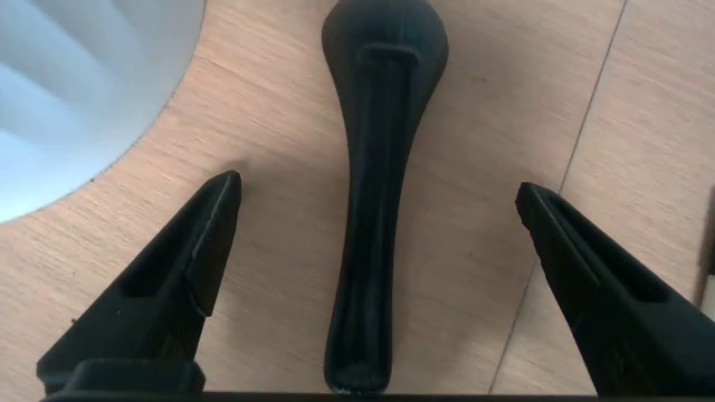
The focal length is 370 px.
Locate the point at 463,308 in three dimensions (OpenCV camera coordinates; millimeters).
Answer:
(41, 42, 142)

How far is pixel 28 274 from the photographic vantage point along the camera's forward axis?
13.3 cm

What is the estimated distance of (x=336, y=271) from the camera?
0.137 m

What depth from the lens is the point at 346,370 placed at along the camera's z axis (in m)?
0.118

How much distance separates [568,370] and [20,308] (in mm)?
205

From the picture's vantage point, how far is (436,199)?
14.5 cm

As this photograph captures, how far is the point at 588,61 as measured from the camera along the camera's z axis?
0.483 ft

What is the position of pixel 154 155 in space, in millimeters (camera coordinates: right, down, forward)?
(-76, -17, 137)

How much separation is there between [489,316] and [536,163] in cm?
6.3

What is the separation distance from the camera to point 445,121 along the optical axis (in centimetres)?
14.5

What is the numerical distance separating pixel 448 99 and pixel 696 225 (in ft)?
0.361

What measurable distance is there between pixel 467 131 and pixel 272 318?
10.3cm

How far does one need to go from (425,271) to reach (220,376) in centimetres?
8.4

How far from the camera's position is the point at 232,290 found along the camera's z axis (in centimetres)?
13.4

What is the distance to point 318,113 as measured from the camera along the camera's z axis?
5.47 inches

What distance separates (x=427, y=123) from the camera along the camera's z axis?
0.145m

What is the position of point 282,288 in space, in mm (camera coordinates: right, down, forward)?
(-27, 32, 133)

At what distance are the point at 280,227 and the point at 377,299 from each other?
4.5 centimetres
